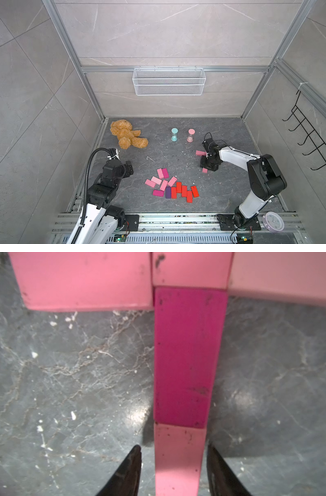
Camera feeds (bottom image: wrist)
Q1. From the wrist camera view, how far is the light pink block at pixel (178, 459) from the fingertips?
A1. 0.015 m

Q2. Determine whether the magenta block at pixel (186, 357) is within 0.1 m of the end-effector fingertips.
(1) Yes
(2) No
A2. (1) Yes

